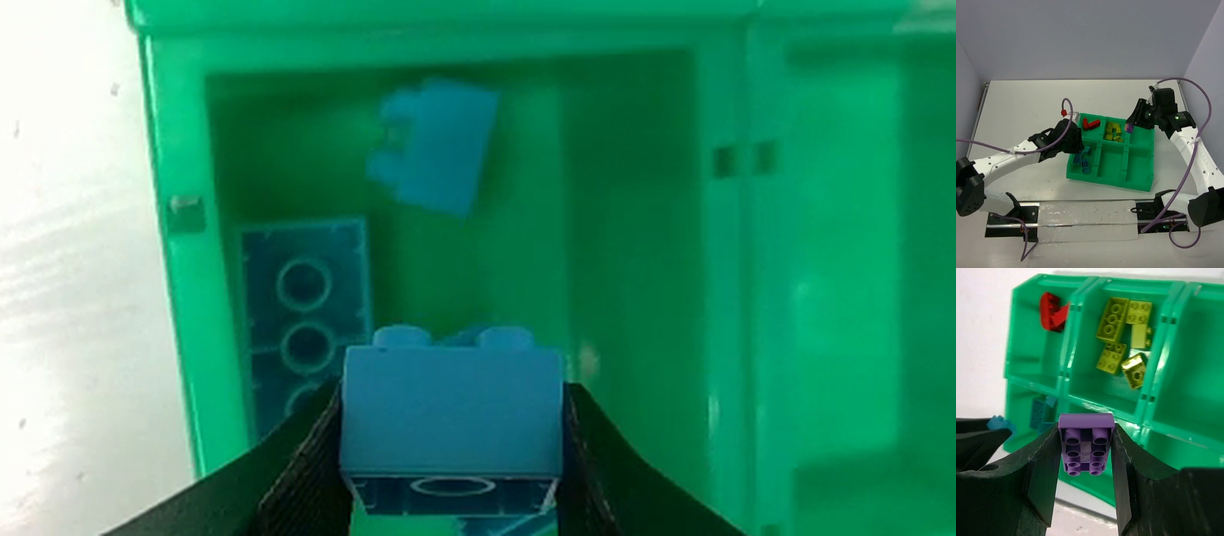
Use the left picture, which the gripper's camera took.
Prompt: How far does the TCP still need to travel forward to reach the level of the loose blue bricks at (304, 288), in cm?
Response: About 6.4cm along the axis.

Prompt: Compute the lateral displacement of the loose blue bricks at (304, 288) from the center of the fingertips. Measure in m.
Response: 0.042m left, approximately.

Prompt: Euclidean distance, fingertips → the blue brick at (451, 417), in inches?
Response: approx 0.7in

